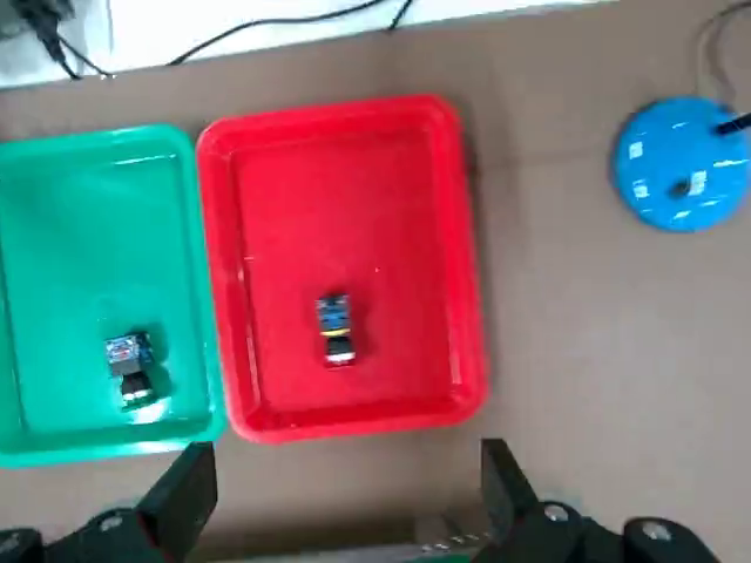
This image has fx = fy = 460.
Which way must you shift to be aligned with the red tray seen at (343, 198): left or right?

left

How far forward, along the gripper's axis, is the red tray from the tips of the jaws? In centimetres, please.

33.7

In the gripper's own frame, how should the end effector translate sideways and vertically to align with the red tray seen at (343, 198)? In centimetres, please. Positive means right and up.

-2.8, 10.6

